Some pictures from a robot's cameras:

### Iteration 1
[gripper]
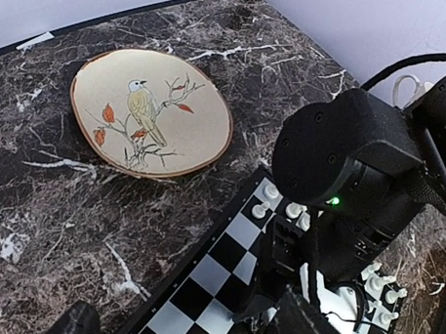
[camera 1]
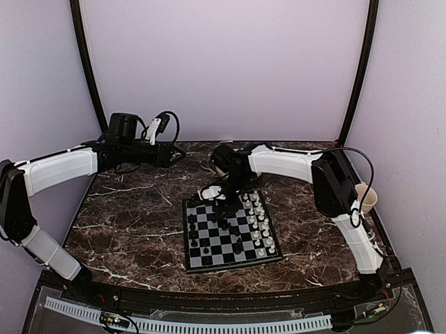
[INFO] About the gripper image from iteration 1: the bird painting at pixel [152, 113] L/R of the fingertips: Left

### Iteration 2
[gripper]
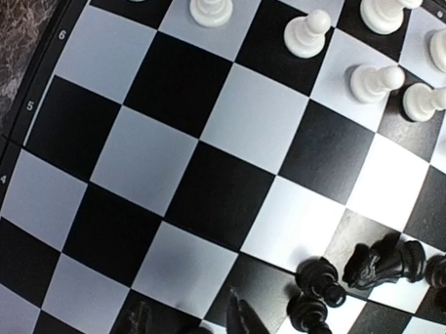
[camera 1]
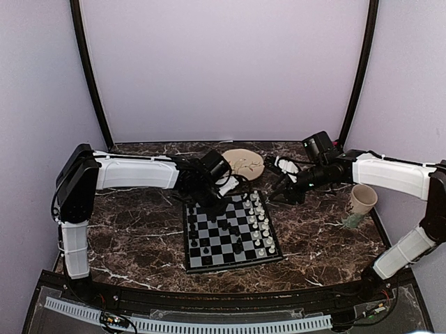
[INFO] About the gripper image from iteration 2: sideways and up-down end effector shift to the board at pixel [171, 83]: Left: 0 inches, then up: 2 inches
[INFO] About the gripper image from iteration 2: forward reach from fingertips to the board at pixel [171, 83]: 2 inches
